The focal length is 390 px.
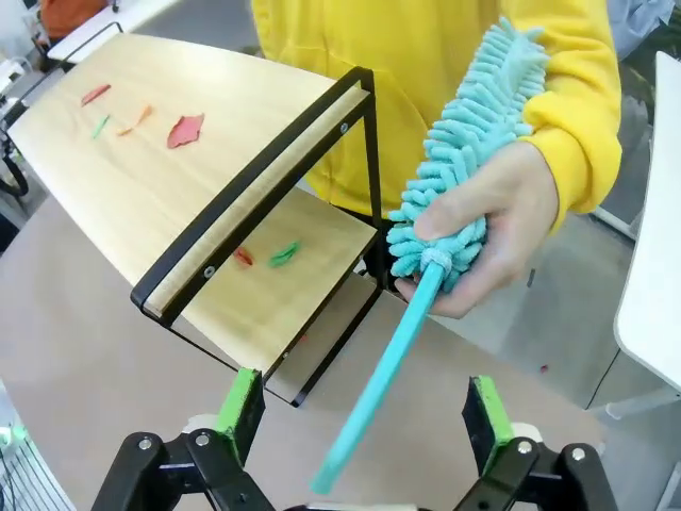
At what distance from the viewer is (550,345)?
3.645 feet

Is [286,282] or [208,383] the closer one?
[286,282]

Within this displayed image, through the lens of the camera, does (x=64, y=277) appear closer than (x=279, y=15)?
No

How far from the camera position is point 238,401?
4.51 inches

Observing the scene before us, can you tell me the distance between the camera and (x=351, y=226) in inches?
16.42

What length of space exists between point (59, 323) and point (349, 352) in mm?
651

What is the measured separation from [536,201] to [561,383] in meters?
1.123

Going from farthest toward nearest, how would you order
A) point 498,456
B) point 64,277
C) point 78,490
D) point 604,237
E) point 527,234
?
point 604,237, point 64,277, point 78,490, point 527,234, point 498,456

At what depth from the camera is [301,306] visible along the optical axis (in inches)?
15.04

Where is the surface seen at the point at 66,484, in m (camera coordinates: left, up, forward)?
(0.495, -0.411, 0.520)

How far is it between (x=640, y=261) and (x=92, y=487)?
95.3cm

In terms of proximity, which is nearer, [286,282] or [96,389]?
[286,282]

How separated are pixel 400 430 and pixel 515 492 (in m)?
0.407

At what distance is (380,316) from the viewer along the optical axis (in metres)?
0.533

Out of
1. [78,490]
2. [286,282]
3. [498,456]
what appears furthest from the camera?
[78,490]

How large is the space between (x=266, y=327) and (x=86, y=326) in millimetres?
521

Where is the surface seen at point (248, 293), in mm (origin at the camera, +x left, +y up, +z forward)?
(89, -30, 407)

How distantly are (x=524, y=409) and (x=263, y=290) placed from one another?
0.349 metres

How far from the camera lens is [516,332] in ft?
3.825

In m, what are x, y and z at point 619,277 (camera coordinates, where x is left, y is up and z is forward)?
(-1.035, -0.044, 1.130)

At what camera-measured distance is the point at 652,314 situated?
0.402 meters

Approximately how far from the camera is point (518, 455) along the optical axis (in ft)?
0.270

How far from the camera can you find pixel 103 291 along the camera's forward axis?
701mm
